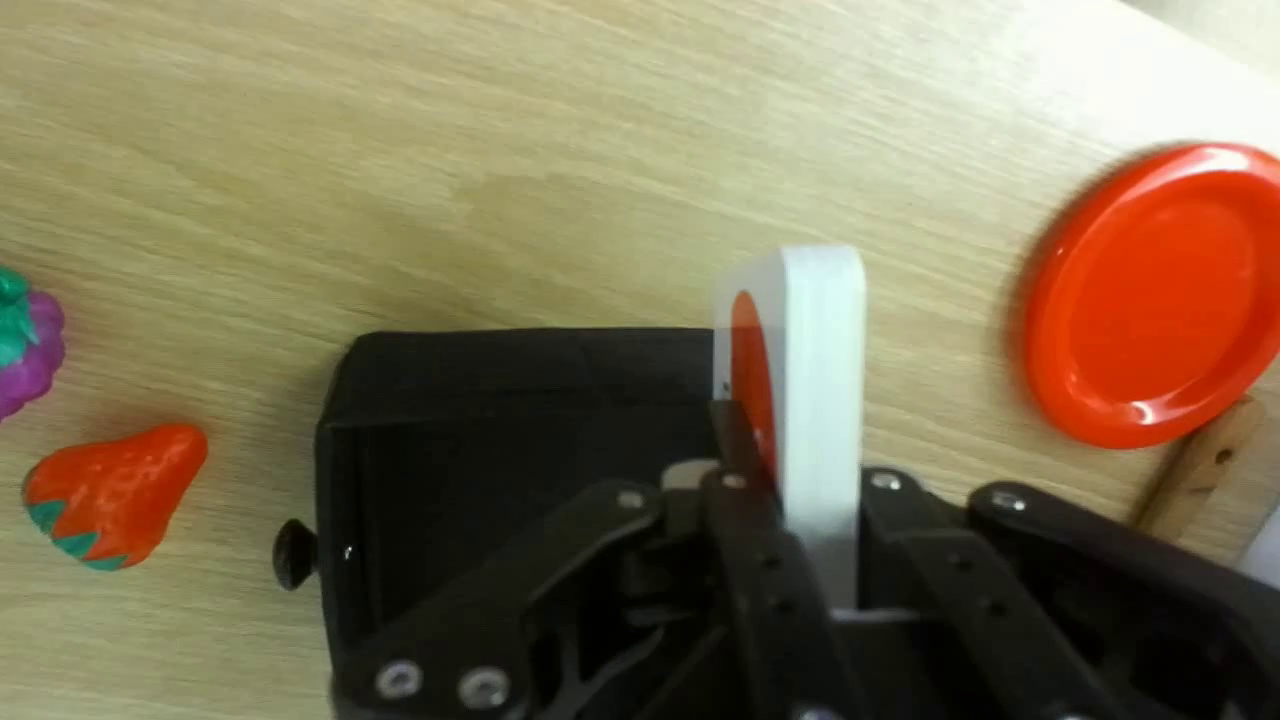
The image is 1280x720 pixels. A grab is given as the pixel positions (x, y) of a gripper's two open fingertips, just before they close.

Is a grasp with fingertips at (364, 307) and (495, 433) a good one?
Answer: Yes

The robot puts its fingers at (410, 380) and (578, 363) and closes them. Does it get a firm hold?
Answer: No

